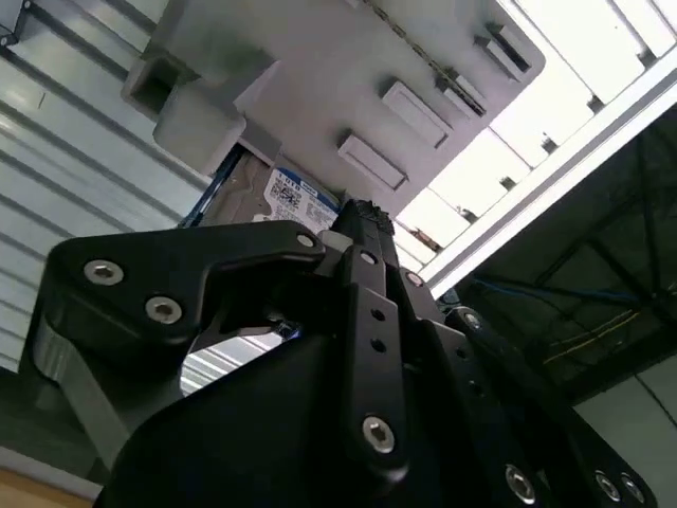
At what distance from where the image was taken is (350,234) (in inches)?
5.76

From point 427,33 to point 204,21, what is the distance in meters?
0.14

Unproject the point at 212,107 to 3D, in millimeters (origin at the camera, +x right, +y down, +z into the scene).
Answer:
(-50, -58, 168)

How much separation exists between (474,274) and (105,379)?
1.35 metres

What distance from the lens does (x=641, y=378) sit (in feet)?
4.68

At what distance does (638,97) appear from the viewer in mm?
296

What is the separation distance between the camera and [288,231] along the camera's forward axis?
11.1 cm

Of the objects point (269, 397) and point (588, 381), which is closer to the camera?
point (269, 397)

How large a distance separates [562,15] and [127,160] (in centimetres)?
32.9

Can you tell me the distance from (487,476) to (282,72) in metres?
0.28

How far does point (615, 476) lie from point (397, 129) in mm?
259

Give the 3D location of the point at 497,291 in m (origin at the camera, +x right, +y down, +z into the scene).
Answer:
(0.523, 0.128, 1.361)

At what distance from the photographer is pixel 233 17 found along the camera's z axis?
0.27m

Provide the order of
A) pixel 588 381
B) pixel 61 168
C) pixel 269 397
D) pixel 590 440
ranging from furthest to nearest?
pixel 588 381 > pixel 61 168 > pixel 590 440 > pixel 269 397

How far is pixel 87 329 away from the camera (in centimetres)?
6.6

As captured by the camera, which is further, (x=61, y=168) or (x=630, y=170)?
(x=630, y=170)

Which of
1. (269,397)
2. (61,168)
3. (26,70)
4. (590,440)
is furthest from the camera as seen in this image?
(61,168)

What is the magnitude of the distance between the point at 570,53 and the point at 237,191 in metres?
0.24

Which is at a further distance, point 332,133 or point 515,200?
point 515,200

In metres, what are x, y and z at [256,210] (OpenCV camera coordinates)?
(-0.045, -0.024, 0.239)

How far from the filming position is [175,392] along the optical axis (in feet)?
0.23

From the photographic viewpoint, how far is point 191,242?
0.09 m

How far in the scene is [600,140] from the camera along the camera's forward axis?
1.030ft
